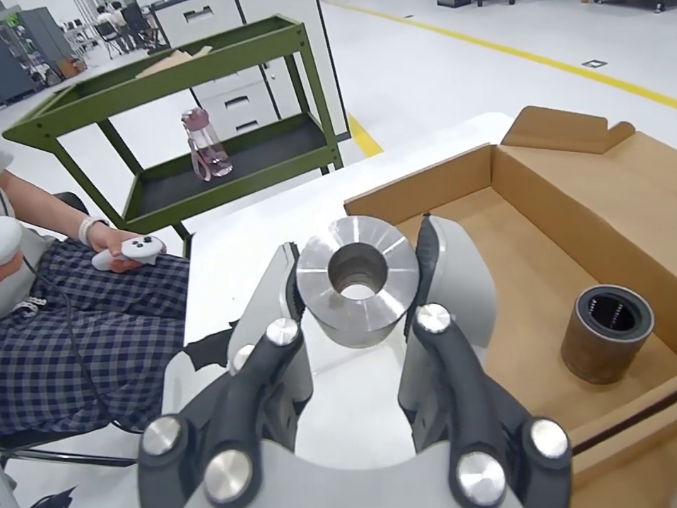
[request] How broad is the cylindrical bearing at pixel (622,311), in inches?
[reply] I'd estimate 2.1 in.
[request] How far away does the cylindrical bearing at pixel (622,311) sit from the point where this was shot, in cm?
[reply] Somewhere near 25.0 cm.
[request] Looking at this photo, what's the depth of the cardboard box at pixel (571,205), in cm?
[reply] About 34.0 cm.
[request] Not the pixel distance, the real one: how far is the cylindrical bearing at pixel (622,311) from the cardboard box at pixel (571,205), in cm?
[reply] roughly 13.0 cm
